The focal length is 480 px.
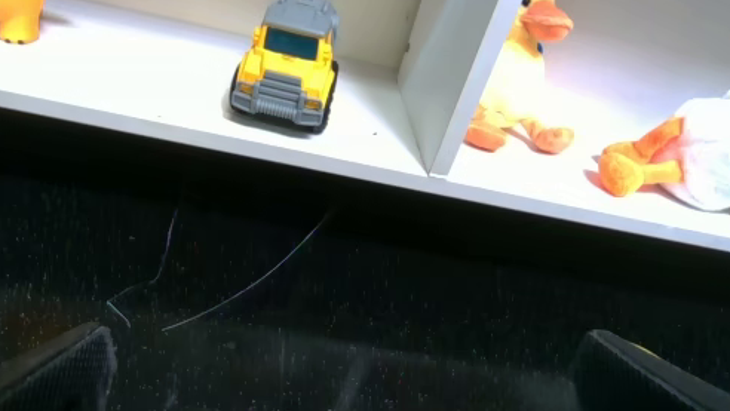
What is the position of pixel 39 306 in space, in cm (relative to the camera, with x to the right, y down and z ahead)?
(-18.3, 5.7, 25.1)

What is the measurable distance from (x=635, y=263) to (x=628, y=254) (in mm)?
14

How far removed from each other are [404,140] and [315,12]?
106 mm

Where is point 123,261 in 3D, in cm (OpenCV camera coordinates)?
(-15.6, 3.6, 29.6)

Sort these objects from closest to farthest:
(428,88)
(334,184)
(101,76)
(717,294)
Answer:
1. (101,76)
2. (428,88)
3. (334,184)
4. (717,294)

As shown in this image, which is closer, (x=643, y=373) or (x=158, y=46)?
(x=643, y=373)

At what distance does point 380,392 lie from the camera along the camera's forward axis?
0.903 feet

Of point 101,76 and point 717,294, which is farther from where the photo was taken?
point 717,294

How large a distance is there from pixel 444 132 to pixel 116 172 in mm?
259

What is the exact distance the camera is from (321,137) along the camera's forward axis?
31.2cm

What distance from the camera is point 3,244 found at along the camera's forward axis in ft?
0.913

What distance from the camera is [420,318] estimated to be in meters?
0.335

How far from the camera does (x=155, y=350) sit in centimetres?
25.1

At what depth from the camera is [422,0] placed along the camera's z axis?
42.7cm

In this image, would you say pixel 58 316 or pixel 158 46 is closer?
pixel 58 316

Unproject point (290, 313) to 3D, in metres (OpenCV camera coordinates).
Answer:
(-0.048, 0.069, 0.303)

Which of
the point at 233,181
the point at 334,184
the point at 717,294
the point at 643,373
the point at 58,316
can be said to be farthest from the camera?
the point at 717,294

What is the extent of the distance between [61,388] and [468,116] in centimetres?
25.3

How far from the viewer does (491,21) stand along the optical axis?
0.259 meters

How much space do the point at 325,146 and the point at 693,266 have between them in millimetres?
410

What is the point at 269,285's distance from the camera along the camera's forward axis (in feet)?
1.044

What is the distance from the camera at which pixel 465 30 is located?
296mm

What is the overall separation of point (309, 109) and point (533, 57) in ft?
0.612
